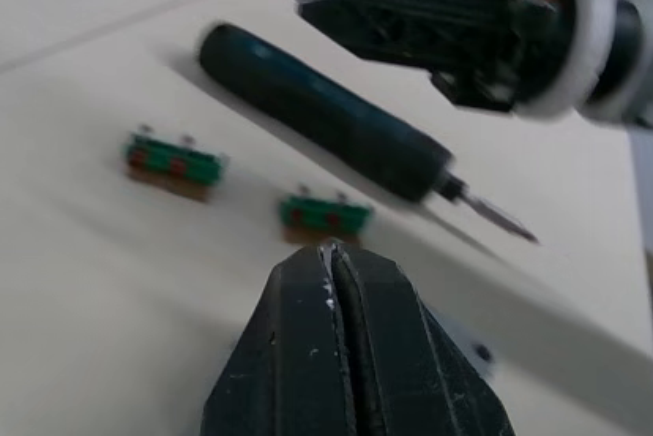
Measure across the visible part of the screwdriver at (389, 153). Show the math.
Actual size: about 23.7 cm
Endpoints: (202, 43), (536, 240)
Size in pixels = sqrt((536 - 202)^2 + (240 - 43)^2) = 388 px
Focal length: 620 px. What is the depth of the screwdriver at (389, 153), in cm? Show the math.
Depth = focal length * actual size / size in pixels = 620 * 23.7 / 388 = 37.9 cm
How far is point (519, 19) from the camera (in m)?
0.242
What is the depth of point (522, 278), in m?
0.367
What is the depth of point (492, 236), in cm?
39.1
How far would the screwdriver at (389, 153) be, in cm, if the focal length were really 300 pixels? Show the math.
Depth = focal length * actual size / size in pixels = 300 * 23.7 / 388 = 18.3 cm
